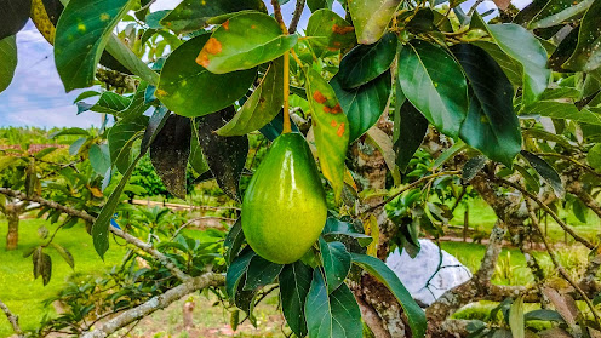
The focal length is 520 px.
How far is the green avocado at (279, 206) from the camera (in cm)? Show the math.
Endpoints: (283, 133), (283, 263)
True size ≈ 9.4 cm
Apparent size = 263 − 133 = 130 px
Distance from the camera = focal length × true size ÷ apparent size = 520 × 9.4 ÷ 130 = 37.6 cm
